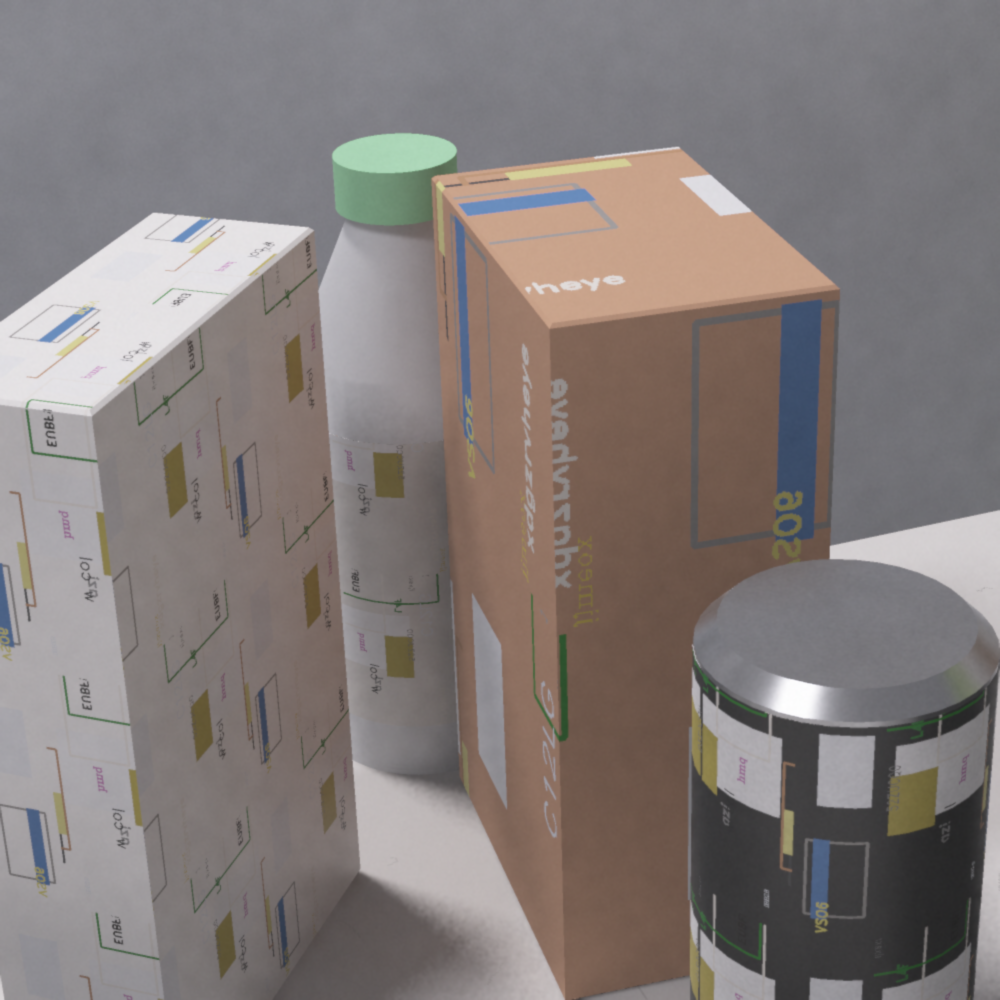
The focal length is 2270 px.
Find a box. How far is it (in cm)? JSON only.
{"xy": [613, 514], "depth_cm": 45.9}
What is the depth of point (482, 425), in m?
0.505
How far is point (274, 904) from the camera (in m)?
0.508
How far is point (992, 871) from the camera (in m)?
0.550
